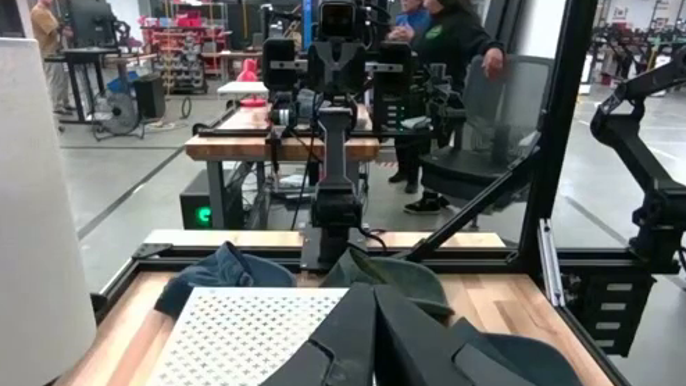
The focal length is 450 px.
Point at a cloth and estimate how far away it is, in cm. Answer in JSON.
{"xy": [402, 274], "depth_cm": 75.2}
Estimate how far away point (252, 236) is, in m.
0.966
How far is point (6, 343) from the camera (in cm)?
31.0
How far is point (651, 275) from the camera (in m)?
0.861
